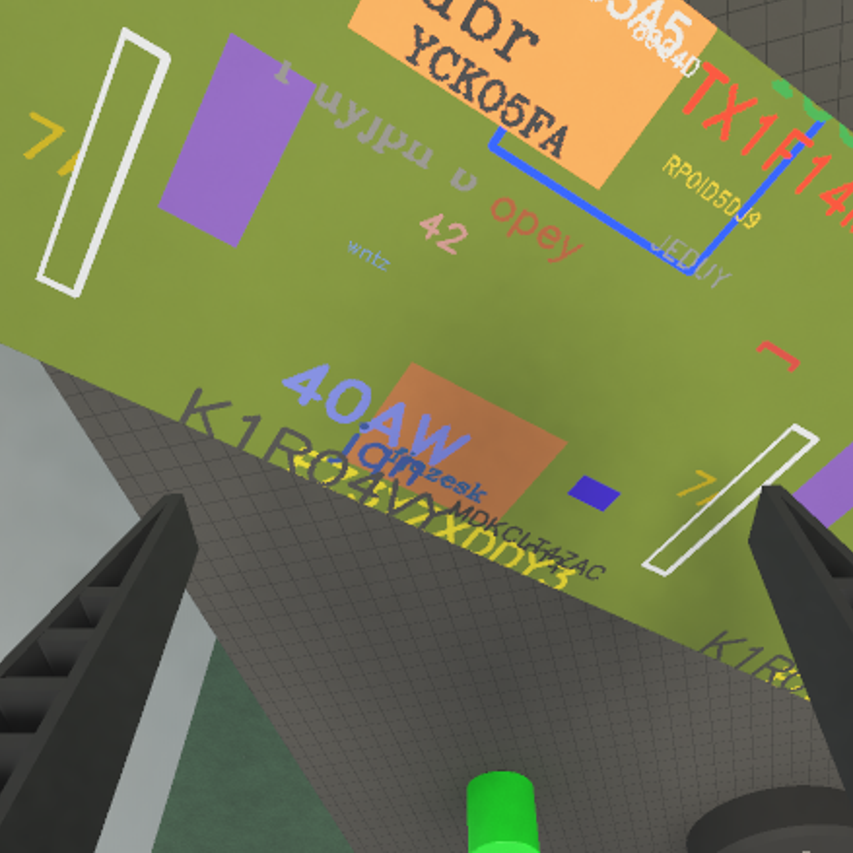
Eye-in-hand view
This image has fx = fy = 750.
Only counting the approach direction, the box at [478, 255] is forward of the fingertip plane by 0.034 m.
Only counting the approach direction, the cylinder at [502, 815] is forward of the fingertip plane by 0.074 m.
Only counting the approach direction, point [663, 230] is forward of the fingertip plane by 0.035 m.
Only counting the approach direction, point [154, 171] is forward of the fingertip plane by 0.033 m.
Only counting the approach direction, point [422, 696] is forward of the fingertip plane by 0.092 m.
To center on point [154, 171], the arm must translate left.
